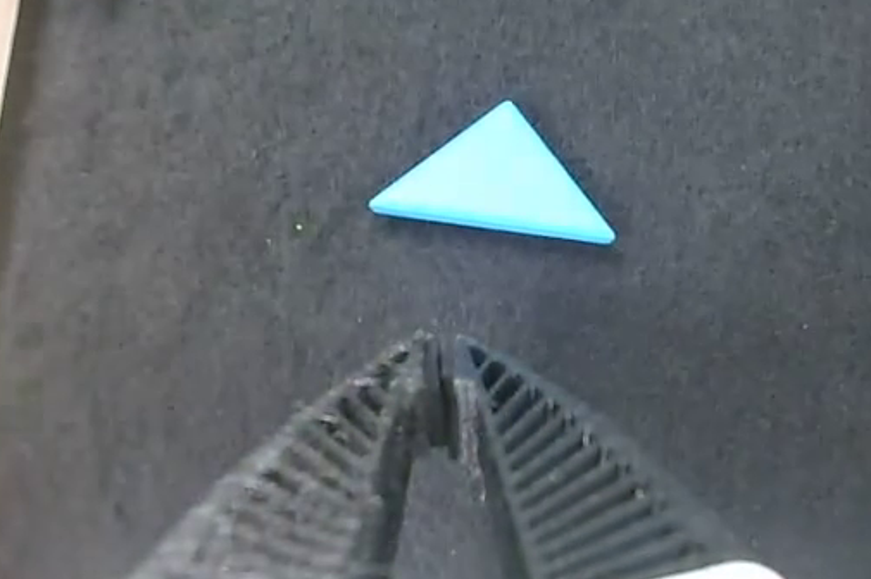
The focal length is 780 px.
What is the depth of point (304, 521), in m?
0.088
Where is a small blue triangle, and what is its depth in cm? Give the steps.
Pixel: (494, 181)
Edges: (491, 229), (508, 102)
Size in pixels = sqrt((508 - 491)^2 + (229 - 102)^2) = 128 px
Real size: about 2.5 cm
Distance from the camera = focal length * real size / size in pixels = 780 * 2.5 / 128 = 15.2 cm
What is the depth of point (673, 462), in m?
0.156
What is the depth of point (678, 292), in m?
0.159
